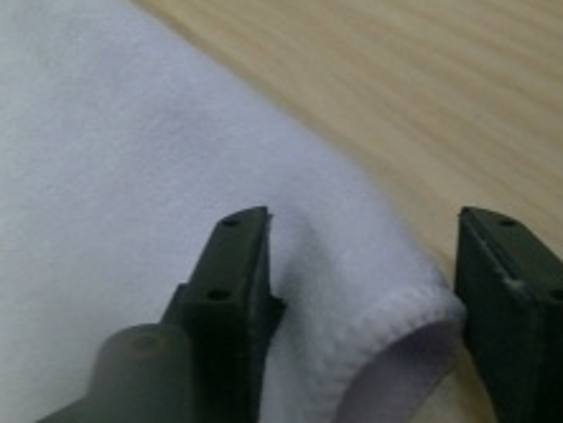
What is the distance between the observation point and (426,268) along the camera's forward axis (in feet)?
0.294

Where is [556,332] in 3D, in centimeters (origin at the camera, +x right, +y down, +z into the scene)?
(3.4, 1.5, 6.7)

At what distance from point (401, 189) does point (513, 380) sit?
6.1cm

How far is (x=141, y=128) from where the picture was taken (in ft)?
0.469

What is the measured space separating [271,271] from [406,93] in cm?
6.4

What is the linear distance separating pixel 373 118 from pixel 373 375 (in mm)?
69

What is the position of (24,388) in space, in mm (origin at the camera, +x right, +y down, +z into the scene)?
(-50, 35, 111)

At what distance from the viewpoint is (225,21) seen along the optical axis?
16.1 centimetres

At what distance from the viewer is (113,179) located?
138 millimetres

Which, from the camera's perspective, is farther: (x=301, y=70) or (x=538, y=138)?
(x=301, y=70)

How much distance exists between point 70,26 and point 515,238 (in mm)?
146

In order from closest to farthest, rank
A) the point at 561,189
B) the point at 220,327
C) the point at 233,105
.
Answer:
the point at 220,327 → the point at 561,189 → the point at 233,105

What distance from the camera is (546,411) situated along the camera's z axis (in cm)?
6.9

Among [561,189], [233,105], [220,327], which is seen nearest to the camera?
[220,327]

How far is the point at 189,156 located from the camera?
132 millimetres

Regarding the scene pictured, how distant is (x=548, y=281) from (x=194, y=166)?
3.27 inches

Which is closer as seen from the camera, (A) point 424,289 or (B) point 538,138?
(A) point 424,289

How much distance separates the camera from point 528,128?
126 millimetres

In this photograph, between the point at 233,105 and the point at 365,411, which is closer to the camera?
the point at 365,411

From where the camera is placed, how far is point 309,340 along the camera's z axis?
88mm

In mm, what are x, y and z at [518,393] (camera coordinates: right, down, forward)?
(31, 24, 71)

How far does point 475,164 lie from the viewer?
0.125m
